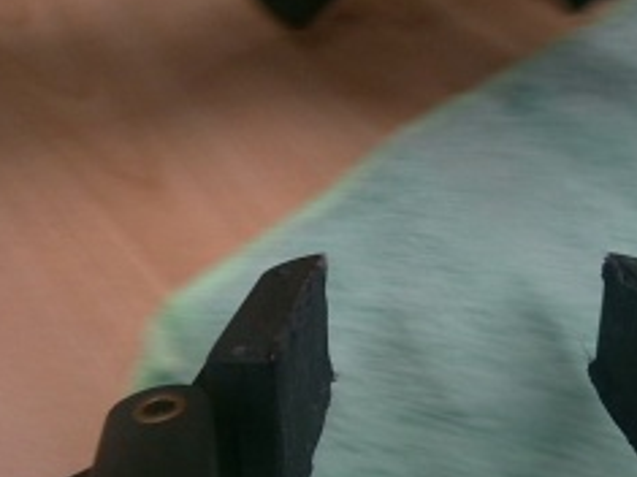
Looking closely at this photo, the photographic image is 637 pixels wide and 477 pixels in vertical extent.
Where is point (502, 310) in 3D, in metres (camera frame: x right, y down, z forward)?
(0.040, 0.016, 0.123)

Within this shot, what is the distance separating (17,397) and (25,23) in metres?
0.12

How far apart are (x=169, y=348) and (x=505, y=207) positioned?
3.22 inches

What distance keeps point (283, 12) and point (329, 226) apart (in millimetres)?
54

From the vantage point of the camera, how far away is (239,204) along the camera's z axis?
0.480ft

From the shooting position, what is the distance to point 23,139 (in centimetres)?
16.5

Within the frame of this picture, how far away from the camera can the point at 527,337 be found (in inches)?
4.67

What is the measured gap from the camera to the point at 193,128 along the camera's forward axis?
0.532 feet

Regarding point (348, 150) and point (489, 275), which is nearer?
point (489, 275)

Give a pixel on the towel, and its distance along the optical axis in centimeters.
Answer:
[597, 172], 14.2 centimeters

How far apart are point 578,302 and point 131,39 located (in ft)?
0.48

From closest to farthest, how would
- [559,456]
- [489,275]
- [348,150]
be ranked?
[559,456] → [489,275] → [348,150]

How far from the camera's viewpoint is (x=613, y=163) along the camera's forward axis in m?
0.14

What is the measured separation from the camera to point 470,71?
16.6 centimetres

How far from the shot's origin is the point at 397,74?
0.550 ft

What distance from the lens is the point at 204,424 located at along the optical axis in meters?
0.07

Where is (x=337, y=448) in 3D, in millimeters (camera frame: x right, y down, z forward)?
(4, 40, 110)
